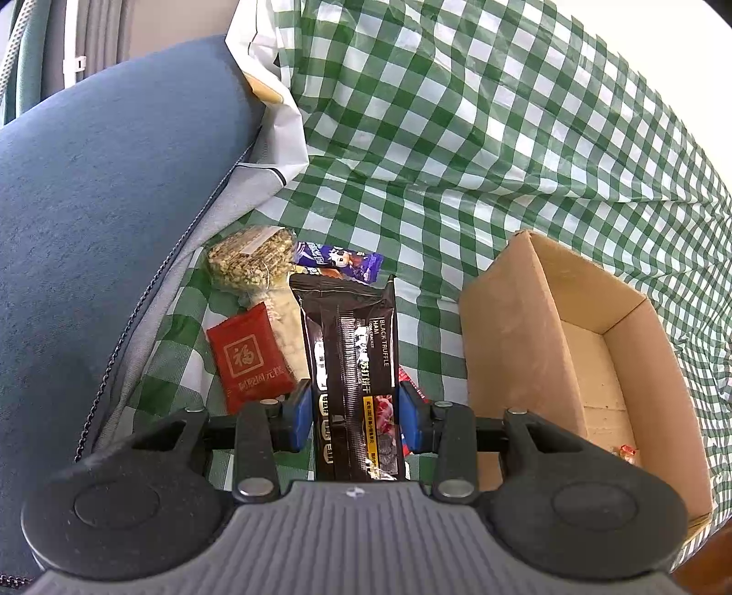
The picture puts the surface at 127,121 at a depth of 7.1 inches.
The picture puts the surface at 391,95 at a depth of 16.4 inches.
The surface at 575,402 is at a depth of 7.6 inches.
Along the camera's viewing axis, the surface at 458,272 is 17.3 inches out.
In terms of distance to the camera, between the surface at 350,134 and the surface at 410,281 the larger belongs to the surface at 350,134.
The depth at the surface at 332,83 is 16.1 inches.
